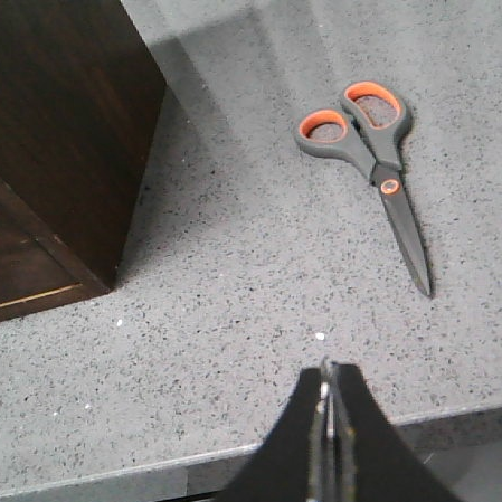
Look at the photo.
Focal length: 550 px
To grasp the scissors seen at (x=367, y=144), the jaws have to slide right.
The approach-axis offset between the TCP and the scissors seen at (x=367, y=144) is 26.9 cm.
